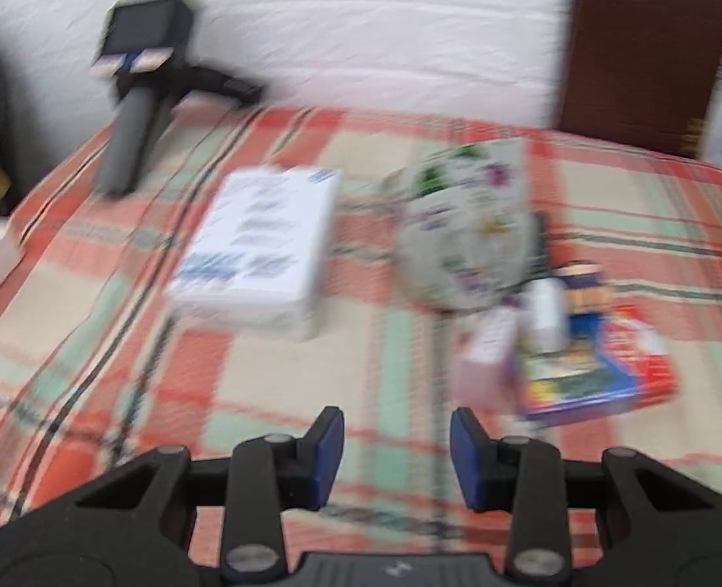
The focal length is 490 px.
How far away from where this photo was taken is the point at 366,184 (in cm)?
35.5

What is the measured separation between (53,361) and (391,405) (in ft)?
0.64

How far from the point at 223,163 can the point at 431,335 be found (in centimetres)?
23.7

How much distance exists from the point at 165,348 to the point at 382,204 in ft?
0.57

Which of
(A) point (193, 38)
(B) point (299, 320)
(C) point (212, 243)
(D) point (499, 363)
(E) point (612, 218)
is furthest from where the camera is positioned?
(A) point (193, 38)

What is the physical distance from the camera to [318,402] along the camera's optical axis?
22.4 centimetres

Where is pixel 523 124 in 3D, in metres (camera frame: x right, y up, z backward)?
(0.165, 0.176, -0.461)

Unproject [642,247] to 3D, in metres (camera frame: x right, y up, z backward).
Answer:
(0.197, 0.033, -0.301)

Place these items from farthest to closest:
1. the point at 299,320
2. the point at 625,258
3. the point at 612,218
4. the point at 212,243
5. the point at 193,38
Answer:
the point at 193,38 → the point at 612,218 → the point at 625,258 → the point at 212,243 → the point at 299,320

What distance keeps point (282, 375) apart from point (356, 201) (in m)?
0.15

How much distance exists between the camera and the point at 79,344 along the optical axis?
0.827 feet

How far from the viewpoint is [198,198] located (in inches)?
13.72

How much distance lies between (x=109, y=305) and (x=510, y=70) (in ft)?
1.33

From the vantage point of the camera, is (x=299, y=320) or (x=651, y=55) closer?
(x=299, y=320)

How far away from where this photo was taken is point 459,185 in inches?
10.44

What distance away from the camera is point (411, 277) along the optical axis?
10.47 inches

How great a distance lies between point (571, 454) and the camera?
20.0 centimetres

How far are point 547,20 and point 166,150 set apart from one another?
0.38 m

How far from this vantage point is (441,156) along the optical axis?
30.1cm

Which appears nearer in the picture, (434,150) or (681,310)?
(681,310)

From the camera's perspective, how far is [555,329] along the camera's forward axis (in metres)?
0.21

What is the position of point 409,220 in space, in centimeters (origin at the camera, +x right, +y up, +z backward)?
(2.6, 4.0, -26.6)
